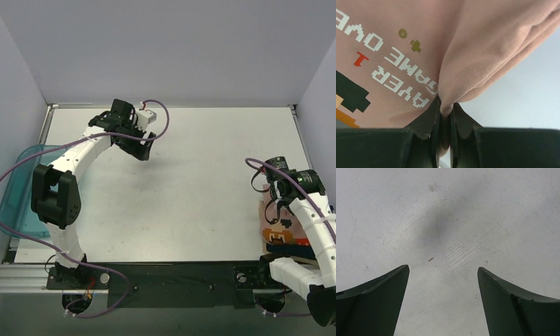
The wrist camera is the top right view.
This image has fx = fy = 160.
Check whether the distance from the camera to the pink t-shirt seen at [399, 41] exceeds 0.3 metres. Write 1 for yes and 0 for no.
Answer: 0
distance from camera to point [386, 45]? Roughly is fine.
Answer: About 0.18 metres.
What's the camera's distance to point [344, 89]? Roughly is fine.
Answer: Approximately 0.20 metres.
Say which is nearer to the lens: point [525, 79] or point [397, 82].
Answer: It's point [397, 82].
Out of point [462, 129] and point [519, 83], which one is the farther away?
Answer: Point [519, 83] is more distant.
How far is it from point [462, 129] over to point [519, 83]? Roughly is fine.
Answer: It's about 0.26 metres.
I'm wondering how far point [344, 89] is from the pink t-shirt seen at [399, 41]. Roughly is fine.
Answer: Looks like 0.10 metres.
